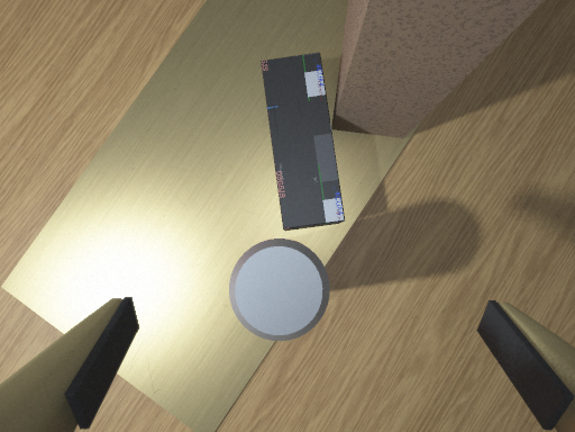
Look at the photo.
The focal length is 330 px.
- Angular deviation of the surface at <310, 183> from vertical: 90 deg
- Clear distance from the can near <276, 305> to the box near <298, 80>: 0.3 inches
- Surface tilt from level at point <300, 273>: 0 deg
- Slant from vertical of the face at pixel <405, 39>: 0 deg
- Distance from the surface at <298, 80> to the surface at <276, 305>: 7.3 inches
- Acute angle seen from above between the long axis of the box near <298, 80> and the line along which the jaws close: 81 deg
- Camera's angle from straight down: 5 deg
